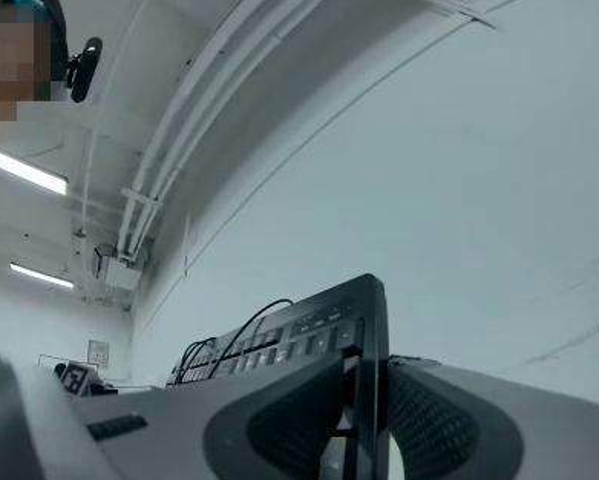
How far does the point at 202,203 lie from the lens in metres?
2.291

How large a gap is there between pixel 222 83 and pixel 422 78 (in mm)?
1257

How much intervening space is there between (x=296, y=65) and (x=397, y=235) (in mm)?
2015

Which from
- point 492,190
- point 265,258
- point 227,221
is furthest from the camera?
point 227,221

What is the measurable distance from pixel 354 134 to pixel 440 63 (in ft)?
1.487

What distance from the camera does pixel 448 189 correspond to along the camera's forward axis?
1.709ft

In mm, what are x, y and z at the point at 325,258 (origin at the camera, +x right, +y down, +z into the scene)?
(88, 64, 799)

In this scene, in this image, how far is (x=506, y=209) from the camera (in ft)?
1.282

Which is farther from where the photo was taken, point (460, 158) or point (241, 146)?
point (241, 146)

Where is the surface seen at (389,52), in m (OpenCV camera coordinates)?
(0.408, -0.980, 0.942)

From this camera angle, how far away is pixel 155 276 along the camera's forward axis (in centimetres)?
327.9

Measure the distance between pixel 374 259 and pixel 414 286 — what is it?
149mm

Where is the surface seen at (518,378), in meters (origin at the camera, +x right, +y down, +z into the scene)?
(0.412, 0.284, 0.282)

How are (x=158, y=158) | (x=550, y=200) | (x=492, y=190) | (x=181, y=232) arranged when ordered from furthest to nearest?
(x=181, y=232) → (x=158, y=158) → (x=492, y=190) → (x=550, y=200)

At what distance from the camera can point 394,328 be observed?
1.751 feet

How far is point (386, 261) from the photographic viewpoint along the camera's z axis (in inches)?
23.95

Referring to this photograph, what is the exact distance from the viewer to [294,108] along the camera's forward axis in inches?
58.00

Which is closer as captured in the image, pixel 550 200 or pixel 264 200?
pixel 550 200

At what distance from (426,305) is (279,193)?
0.897 meters

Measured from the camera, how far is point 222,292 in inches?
53.57

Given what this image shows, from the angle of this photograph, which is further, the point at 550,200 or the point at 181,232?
the point at 181,232

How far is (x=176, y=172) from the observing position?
198.9 cm

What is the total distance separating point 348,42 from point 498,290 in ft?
5.865
